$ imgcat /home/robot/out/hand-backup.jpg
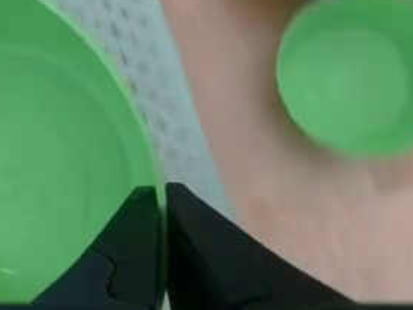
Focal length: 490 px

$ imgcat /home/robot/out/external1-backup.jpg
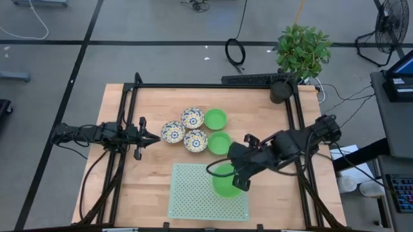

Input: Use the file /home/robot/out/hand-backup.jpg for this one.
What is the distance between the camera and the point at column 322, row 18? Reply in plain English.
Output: Maybe 386 millimeters.
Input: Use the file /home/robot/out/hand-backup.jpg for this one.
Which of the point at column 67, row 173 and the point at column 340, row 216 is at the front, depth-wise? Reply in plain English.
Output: Going with the point at column 67, row 173.
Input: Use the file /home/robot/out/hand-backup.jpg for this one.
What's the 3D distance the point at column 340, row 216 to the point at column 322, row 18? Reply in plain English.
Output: 154 millimeters or so.
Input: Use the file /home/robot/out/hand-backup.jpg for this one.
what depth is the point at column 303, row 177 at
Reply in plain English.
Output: The depth is 406 millimeters.
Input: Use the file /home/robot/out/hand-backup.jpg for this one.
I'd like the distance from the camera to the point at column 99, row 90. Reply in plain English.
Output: The depth is 131 millimeters.
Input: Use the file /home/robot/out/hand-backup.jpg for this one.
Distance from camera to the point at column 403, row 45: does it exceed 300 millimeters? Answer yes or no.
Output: Yes
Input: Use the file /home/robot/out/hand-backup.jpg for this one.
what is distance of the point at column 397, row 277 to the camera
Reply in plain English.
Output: Estimated at 414 millimeters.
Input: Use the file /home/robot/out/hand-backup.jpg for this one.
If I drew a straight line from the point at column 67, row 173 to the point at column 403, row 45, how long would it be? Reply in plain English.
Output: ~329 millimeters
